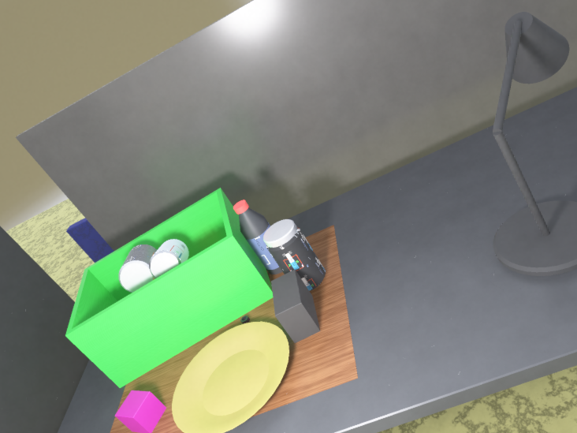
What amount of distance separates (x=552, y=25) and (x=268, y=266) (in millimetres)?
886

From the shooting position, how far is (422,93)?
1.29 metres

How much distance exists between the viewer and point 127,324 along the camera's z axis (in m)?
1.01

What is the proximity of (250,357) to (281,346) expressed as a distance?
0.248 feet

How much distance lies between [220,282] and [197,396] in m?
0.22

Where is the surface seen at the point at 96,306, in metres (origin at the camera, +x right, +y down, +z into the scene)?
(-0.431, 0.202, 1.152)

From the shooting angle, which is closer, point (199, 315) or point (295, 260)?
point (295, 260)

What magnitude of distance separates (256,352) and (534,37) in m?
0.69

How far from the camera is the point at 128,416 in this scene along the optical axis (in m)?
0.90

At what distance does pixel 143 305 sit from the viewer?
1.00 meters

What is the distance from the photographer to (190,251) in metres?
1.25

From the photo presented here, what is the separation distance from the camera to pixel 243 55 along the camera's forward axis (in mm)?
1240

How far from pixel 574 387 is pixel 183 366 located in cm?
109.1

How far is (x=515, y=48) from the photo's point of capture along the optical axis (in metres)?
0.72

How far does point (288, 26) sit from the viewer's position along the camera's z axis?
120.5cm

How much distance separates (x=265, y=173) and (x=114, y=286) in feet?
1.60

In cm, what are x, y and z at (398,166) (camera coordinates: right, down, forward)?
(30.2, -13.8, 139.3)

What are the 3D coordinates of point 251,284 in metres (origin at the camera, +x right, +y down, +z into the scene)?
(-0.076, 0.138, 1.037)

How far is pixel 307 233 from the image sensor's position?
1.20 metres
